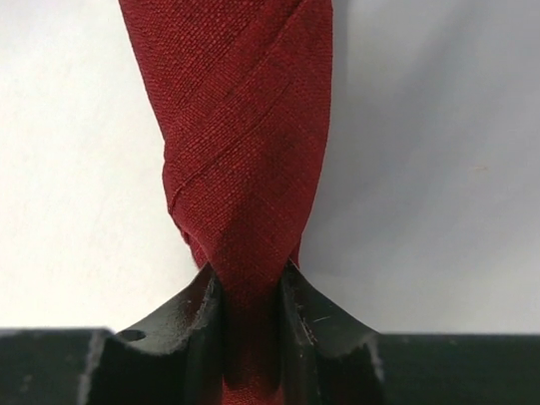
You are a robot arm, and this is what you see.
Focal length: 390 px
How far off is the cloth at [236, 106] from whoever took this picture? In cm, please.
11.0 centimetres

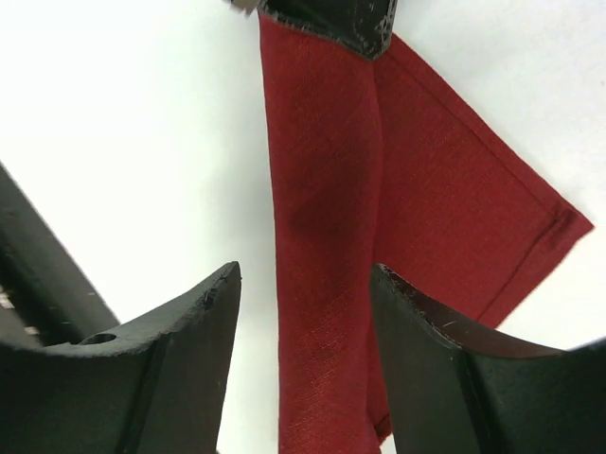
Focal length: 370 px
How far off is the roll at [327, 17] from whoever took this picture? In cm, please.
15.7 centimetres

